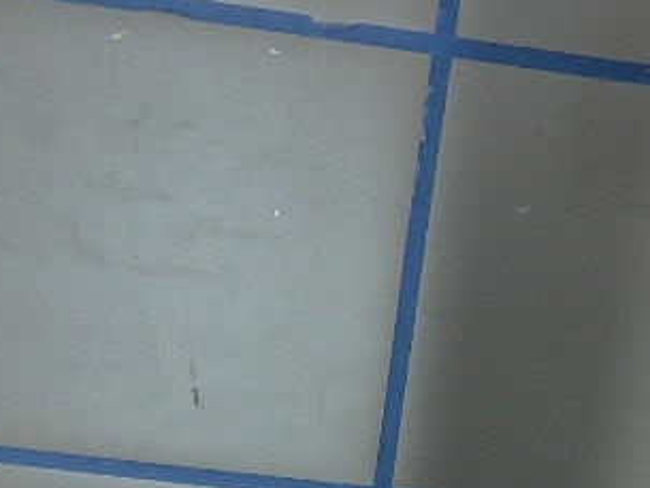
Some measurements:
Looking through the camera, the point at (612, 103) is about 47.9 centimeters away.
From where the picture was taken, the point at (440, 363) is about 51.5 centimeters away.
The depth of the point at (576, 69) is 47.7 centimeters.
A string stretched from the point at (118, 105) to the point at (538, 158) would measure 20.6 centimeters.
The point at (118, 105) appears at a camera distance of 50.3 centimeters.
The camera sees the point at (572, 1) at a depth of 47.1 centimeters.
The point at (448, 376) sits 51.6 centimeters from the camera.
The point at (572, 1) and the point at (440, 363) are 19.3 centimeters apart.
